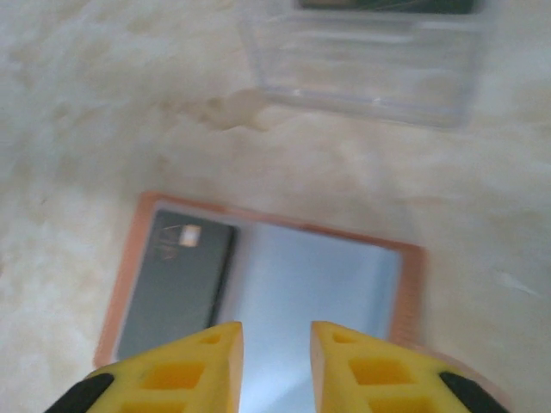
Question: So which is further, the dark credit card near 176,275 or pixel 127,58?
Answer: pixel 127,58

Question: So which is further, pixel 355,83 or pixel 125,223?
Answer: pixel 125,223

Question: So which is further, pixel 414,204 or pixel 161,181?
Answer: pixel 161,181

